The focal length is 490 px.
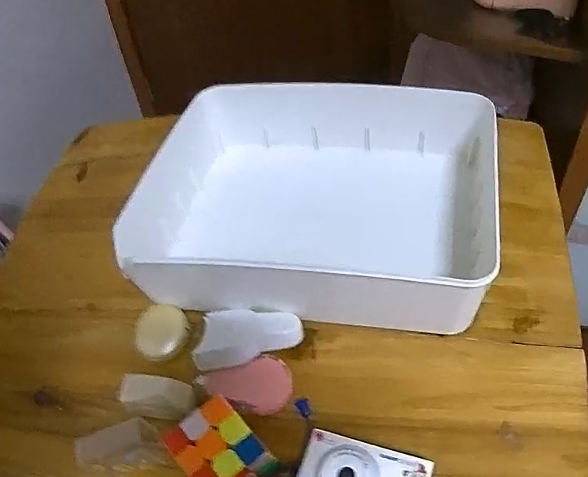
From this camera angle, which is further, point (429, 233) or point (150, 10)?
point (150, 10)

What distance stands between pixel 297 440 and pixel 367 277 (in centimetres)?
13.4

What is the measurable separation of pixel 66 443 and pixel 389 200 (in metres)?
0.387

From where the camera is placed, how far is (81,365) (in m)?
0.429

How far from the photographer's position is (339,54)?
4.491ft

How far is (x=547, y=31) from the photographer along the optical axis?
65.1 cm

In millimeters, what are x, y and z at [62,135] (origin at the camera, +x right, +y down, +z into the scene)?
(-674, -325, 1291)

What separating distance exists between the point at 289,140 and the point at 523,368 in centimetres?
35.7

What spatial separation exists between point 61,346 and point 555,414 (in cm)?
46.1

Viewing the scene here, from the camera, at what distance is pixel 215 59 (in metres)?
1.471

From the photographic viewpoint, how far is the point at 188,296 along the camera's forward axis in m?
0.415

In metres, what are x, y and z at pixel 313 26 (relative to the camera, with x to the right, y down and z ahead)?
(0.026, -0.611, 1.316)

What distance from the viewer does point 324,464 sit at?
0.307 m

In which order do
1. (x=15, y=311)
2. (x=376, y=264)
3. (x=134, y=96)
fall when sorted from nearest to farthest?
1. (x=376, y=264)
2. (x=15, y=311)
3. (x=134, y=96)

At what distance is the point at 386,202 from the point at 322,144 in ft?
0.372

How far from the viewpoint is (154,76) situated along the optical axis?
61.40 inches

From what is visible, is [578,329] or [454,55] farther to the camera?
[454,55]

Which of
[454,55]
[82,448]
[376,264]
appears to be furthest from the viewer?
[454,55]

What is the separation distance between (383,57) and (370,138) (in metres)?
0.920

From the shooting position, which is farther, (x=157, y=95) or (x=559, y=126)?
(x=157, y=95)

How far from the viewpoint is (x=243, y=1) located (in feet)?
4.268

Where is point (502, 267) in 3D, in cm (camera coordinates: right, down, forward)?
(18.8, 2.3, 41.8)

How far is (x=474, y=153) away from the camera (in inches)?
19.43
